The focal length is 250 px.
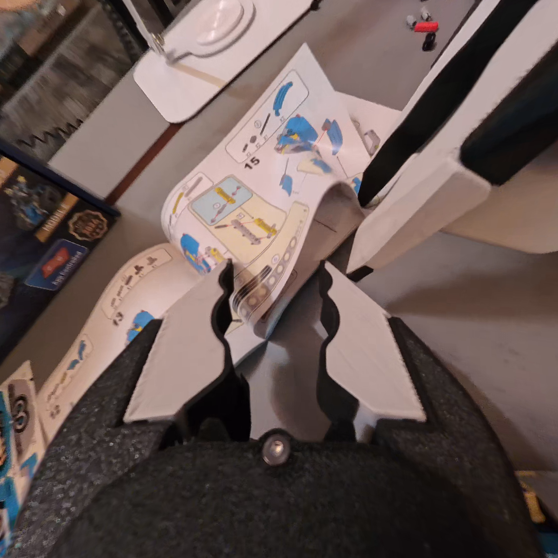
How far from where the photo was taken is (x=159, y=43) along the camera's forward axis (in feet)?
0.965

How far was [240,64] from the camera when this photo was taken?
0.265m

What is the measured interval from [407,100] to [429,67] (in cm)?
3.1

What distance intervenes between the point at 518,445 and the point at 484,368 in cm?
3.3

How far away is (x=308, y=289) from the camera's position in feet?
0.545

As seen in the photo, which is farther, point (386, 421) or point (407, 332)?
point (407, 332)

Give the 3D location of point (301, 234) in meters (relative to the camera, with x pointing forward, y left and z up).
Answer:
(0.144, -0.013, 0.025)

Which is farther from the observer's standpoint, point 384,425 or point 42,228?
point 42,228

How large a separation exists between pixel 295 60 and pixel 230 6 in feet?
0.583

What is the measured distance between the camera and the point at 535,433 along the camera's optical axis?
0.355 ft

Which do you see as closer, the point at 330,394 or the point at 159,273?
the point at 330,394

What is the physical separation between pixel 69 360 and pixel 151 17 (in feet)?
9.222

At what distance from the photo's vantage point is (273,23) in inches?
10.49

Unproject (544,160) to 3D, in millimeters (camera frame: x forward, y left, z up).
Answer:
(68, -71, 32)

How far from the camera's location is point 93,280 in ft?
0.798

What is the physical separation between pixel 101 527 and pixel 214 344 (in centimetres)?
4.5

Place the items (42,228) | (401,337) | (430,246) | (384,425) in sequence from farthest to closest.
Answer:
(42,228), (430,246), (401,337), (384,425)

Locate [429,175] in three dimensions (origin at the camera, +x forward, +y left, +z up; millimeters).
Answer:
(72, -42, 29)

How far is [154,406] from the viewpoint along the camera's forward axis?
62 millimetres

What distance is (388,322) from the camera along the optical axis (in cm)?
9.0

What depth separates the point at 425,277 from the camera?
0.144 meters

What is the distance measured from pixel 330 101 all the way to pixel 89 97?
268.3 cm

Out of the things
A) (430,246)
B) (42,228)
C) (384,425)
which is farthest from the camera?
(42,228)
